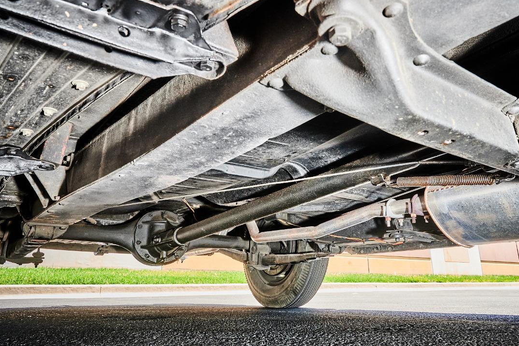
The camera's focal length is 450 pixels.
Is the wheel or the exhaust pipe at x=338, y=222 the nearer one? exhaust pipe
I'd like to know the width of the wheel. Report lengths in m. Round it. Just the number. 0.2
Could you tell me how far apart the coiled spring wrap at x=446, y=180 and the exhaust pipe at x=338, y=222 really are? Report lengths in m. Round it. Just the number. 0.5
